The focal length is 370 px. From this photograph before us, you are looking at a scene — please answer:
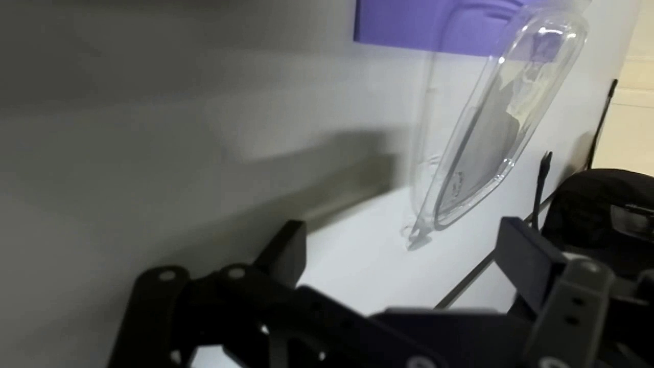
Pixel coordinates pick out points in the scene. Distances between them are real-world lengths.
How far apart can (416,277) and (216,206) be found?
0.185 m

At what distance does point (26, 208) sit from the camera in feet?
0.268

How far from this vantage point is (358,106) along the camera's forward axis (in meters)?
0.161

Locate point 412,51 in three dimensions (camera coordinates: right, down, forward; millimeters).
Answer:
(40, -65, 181)

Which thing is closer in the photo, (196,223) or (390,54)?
(196,223)

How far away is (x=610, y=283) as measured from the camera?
109 millimetres

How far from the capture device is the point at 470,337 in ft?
0.288

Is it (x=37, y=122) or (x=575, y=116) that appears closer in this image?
(x=37, y=122)

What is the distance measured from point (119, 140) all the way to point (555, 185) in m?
0.661

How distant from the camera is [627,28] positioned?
734mm

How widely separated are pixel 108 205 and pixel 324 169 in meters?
0.082

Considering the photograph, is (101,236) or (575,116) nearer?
(101,236)

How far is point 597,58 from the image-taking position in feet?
1.895

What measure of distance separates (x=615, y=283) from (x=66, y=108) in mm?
155

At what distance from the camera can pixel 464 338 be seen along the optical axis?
0.288ft

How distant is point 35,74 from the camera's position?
0.251ft

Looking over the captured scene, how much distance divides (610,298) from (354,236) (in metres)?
0.104

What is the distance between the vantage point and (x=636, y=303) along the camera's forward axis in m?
0.110

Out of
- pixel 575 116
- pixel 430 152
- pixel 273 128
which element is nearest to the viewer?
pixel 273 128

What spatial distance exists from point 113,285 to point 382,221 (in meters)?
0.136

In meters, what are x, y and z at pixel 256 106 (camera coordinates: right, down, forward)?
(-0.023, -0.026, 0.120)

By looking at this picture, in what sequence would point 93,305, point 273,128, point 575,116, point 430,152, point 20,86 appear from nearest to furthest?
point 20,86, point 93,305, point 273,128, point 430,152, point 575,116

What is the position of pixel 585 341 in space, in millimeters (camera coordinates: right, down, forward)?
(53, 32, 78)
